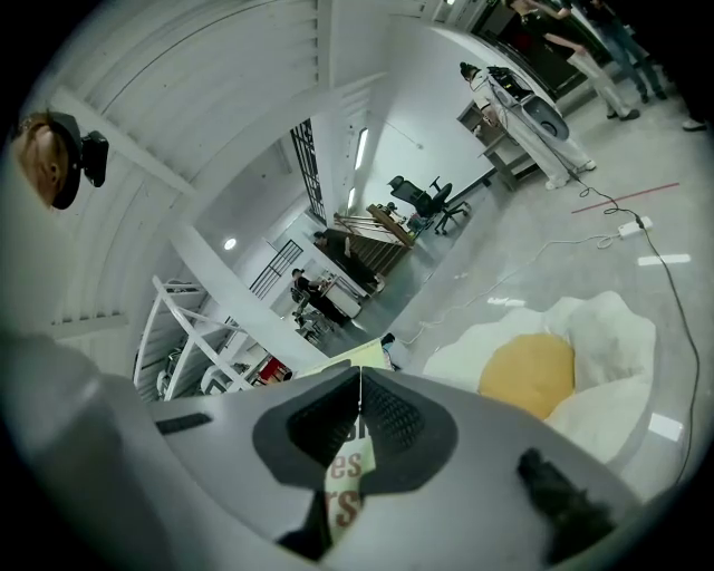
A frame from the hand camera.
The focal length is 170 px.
Q: How far off is the spot at pixel (x=412, y=341) from whoever took this picture? Answer in a sentence.
A: Along the camera's viewing axis, the spot at pixel (x=412, y=341) is 1.63 meters out.
Q: quick q: the spot at pixel (x=440, y=245) under 1 meter from the cam? (Y/N)
A: N.
Q: is the spot at pixel (x=305, y=163) behind the spot at pixel (x=473, y=199) depth-wise
(Y/N)
A: Y.
Q: Is the spot at pixel (x=218, y=260) farther from the camera than the spot at pixel (x=433, y=173)? (Y/N)
A: N.
Q: I'd like the distance from the camera to the spot at pixel (x=308, y=146). Answer in a sentence.
A: The spot at pixel (x=308, y=146) sits 3.20 meters from the camera.
